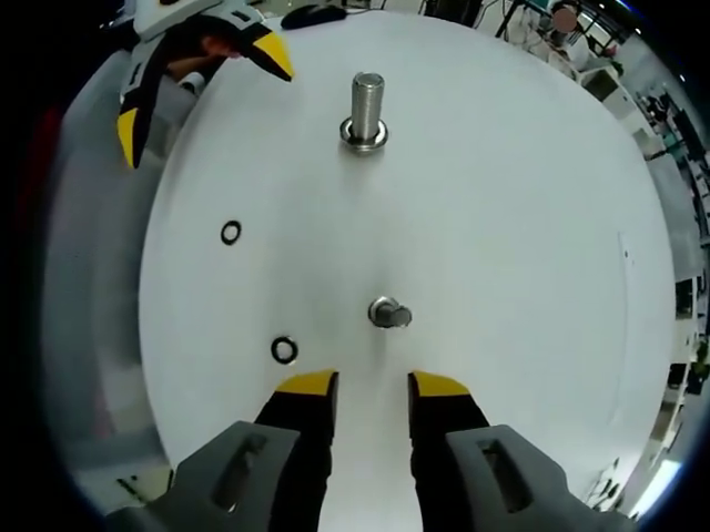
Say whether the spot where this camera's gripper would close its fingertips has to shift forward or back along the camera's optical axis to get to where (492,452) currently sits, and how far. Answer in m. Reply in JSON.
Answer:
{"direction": "back", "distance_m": 0.087}

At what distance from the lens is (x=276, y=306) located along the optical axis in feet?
0.49

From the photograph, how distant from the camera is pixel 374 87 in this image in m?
0.10

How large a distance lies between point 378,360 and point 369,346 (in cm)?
1.2

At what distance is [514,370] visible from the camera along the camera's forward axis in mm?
148

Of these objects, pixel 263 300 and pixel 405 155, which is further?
pixel 405 155

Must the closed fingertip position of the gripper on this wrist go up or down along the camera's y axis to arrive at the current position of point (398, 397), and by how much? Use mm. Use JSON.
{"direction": "down", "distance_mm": 24}

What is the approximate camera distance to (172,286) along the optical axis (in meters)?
0.15

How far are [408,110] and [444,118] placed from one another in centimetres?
3.5

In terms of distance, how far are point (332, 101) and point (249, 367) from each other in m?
0.23

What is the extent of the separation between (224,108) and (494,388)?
368 millimetres

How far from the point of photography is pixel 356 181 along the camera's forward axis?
164 mm

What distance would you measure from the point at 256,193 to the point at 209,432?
20.3 cm

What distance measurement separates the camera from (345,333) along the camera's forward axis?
14.8cm

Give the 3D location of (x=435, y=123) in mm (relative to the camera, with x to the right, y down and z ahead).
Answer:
(66, -135, 178)

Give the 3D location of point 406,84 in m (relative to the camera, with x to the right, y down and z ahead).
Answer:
(0.045, -0.194, 0.186)

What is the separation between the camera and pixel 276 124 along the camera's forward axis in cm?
17.1

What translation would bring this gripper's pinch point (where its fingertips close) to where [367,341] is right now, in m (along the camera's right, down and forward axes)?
(-0.001, -0.016, 0.022)

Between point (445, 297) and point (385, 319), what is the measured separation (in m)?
0.05

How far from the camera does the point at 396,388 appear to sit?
0.471 ft

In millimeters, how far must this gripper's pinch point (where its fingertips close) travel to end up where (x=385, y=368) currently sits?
23

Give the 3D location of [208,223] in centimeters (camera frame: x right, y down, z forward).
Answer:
(-12.3, -3.8, 15.5)

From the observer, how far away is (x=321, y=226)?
158mm
